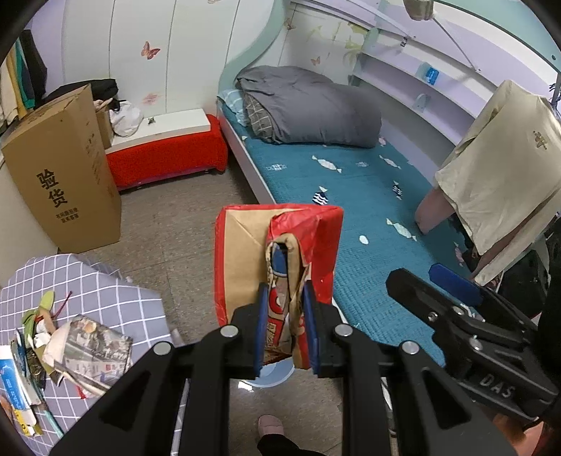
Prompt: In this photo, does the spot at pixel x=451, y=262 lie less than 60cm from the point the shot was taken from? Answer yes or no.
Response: No

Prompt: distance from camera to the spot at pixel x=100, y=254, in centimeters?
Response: 94.4

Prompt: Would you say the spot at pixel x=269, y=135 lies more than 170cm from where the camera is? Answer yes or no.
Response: No

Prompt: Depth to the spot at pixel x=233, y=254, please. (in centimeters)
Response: 12.1

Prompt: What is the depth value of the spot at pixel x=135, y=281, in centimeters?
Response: 92.3

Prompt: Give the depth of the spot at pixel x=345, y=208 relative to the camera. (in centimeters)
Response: 91.2

